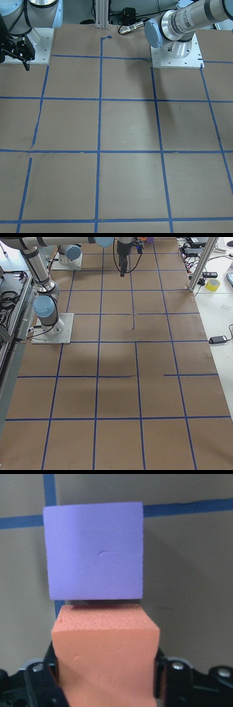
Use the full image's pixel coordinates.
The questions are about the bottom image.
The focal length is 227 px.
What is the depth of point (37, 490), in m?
0.193
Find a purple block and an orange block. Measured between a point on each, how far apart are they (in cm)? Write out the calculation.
Purple block: at (94, 551), depth ≈ 13.9 cm
Orange block: at (105, 651), depth ≈ 12.6 cm
Gap across the image ≈ 5.8 cm
Depth gap = 13.9 − 12.6 = 1.3 cm
Distance = √(gap across the image² + depth gap²) = √(5.8² + 1.3²) = 5.9 cm
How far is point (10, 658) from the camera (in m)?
0.227
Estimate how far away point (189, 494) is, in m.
0.184
